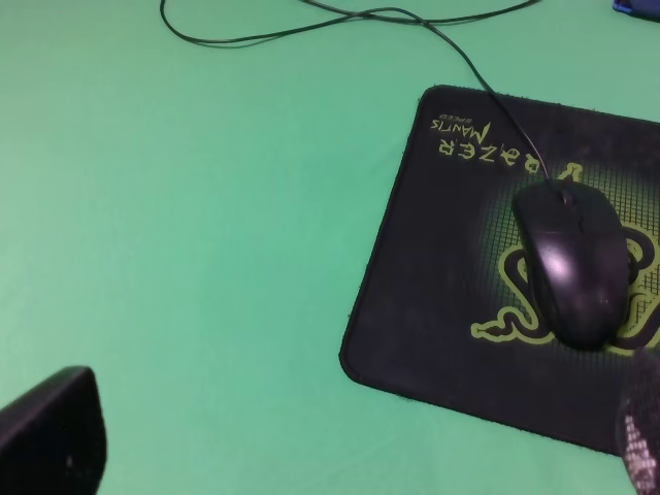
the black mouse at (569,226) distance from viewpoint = 37.3 centimetres
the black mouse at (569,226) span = 10.8 centimetres
